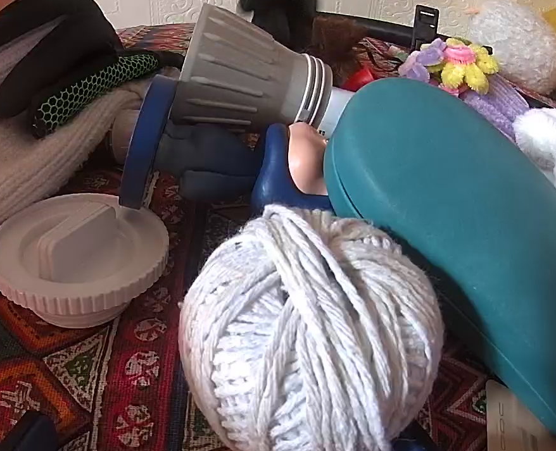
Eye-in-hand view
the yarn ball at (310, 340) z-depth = 6.7 cm.
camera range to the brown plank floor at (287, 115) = No brown plank floor visible.
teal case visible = Yes.
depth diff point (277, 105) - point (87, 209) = 2.8 cm.
